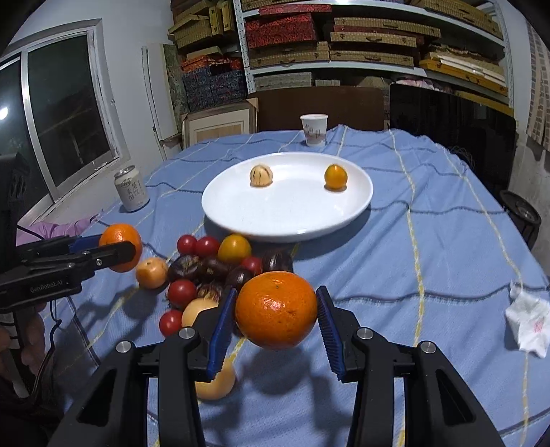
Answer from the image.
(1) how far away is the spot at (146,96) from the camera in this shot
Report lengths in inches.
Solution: 48 in
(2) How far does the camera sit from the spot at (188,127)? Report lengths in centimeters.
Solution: 154 cm
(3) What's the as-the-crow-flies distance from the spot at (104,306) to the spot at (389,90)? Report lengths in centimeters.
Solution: 147 cm
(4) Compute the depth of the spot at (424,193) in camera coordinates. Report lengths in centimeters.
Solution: 32 cm
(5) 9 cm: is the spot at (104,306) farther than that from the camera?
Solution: Yes
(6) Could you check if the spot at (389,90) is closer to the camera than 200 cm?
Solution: Yes
